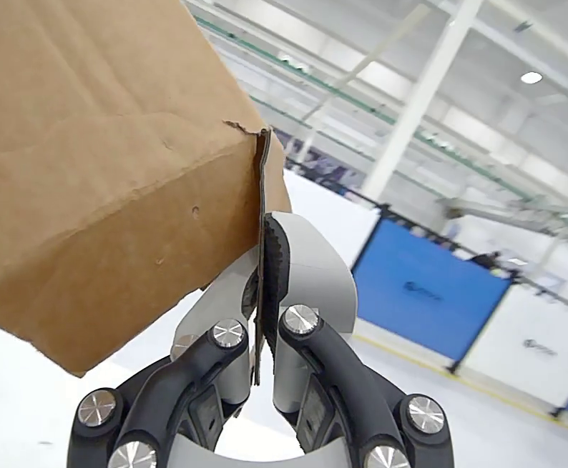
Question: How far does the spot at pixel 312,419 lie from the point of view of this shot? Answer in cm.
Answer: Around 8.5 centimeters.

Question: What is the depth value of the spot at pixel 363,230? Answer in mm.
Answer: I'd estimate 3147 millimeters.

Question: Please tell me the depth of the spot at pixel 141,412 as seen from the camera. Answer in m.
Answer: 0.067 meters from the camera.

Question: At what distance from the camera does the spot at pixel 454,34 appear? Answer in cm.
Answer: Estimated at 302.4 centimeters.

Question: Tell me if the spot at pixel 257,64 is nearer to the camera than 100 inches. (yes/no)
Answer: no

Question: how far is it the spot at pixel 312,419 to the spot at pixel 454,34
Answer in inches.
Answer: Around 149.7 inches.

